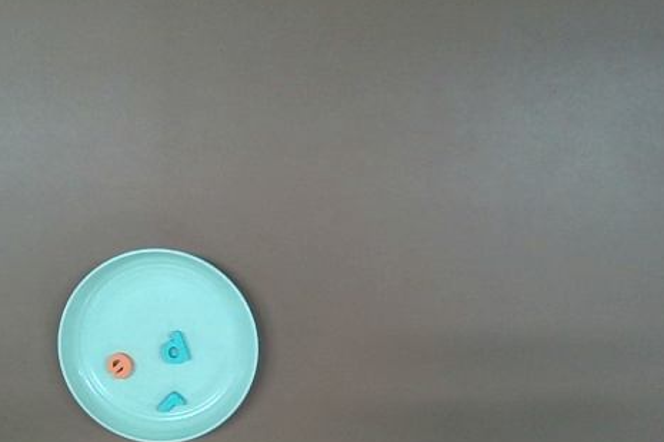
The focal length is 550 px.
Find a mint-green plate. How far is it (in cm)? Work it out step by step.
Pixel: (143, 295)
Opposite edges: (59, 346), (257, 346)
Size in the image = 257 - 59 = 198 px
Real size ≈ 19.8 cm
Distance = focal length · real size / size in the image = 550 · 19.8 / 198 = 55.0 cm
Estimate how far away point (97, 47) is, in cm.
52.6
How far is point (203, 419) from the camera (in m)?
0.568
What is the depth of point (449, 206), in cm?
54.2
